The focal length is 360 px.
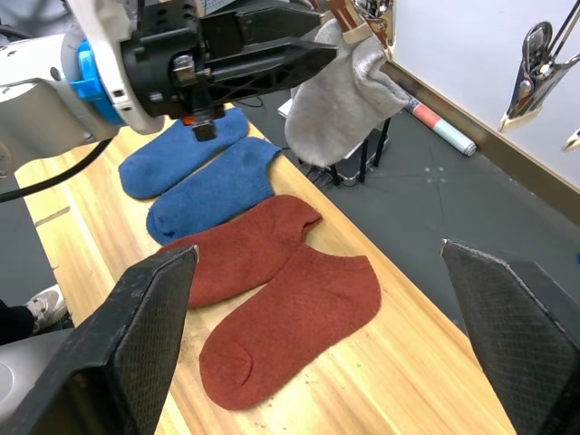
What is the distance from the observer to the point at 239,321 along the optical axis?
0.334m

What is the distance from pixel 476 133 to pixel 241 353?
46.05 inches

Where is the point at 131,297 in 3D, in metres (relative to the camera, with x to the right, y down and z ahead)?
(-0.031, 0.016, 0.069)

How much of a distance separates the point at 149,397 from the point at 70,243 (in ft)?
1.344

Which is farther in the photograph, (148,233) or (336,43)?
(148,233)

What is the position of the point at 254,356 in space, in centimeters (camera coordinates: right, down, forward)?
(-3.3, 12.7, 31.8)

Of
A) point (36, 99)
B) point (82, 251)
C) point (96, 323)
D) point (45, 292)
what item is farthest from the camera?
point (45, 292)

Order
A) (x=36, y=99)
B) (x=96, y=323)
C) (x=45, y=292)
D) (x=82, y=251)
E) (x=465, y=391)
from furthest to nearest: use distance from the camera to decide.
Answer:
(x=45, y=292)
(x=82, y=251)
(x=465, y=391)
(x=36, y=99)
(x=96, y=323)

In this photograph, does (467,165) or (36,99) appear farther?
(467,165)

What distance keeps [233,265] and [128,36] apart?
234 mm

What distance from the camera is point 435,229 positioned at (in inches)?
42.36

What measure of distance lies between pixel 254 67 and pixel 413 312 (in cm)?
25.8

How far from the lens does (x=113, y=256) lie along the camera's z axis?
0.394m

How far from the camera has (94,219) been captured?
1.384 feet

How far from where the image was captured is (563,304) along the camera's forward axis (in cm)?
6.4

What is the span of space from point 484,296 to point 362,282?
264 mm

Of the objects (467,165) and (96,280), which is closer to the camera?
(96,280)

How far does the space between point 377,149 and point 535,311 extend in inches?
43.43

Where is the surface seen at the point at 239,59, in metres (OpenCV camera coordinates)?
(-0.027, -0.083, 0.188)

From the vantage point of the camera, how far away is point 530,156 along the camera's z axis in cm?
109.0

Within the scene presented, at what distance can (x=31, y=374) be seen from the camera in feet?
1.208

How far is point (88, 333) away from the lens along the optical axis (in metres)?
0.061

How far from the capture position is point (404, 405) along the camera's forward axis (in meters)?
0.296
